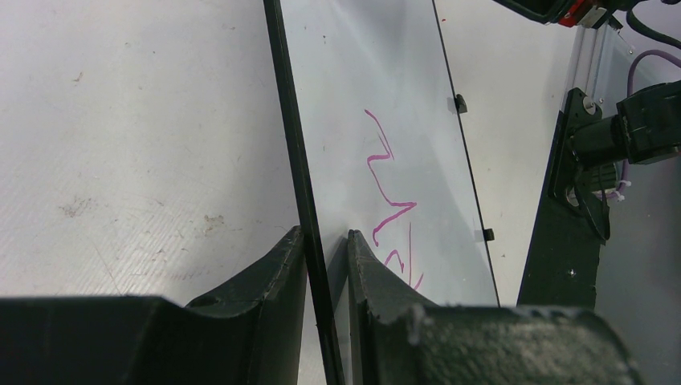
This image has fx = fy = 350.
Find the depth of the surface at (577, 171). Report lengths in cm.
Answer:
49.0 cm, roughly.
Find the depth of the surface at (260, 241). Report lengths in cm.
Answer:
30.4 cm, roughly.
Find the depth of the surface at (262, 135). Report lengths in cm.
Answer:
32.1 cm, roughly.
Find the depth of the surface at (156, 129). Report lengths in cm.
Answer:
28.4 cm, roughly.
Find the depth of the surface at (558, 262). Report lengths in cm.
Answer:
45.0 cm, roughly.
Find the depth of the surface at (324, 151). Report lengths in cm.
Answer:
15.1 cm, roughly.
